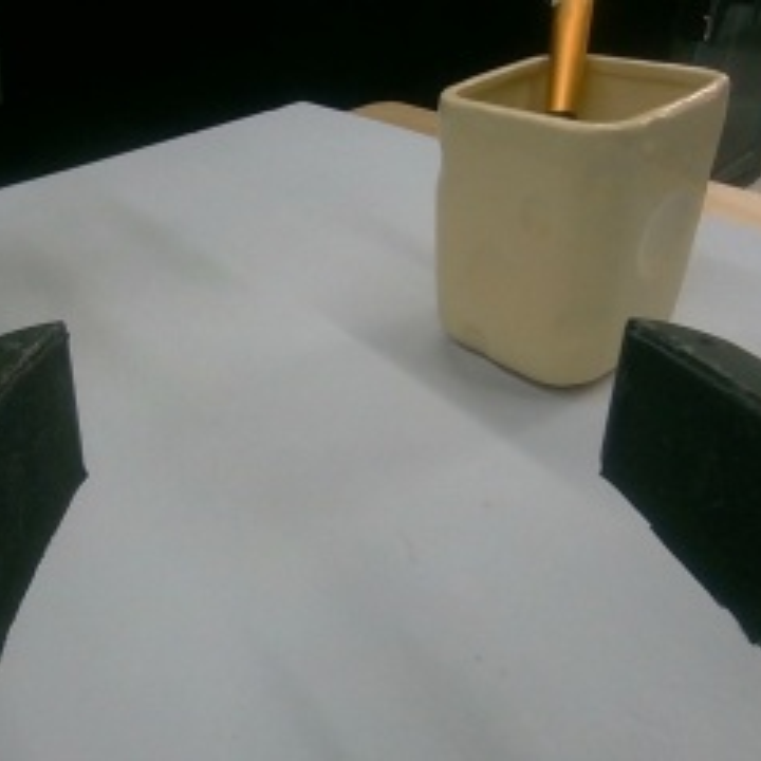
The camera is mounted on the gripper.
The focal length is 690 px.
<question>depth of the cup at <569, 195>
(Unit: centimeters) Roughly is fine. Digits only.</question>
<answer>23</answer>
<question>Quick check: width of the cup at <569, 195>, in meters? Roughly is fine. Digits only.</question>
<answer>0.10</answer>
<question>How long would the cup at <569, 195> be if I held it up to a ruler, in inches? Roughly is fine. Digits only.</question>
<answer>5</answer>
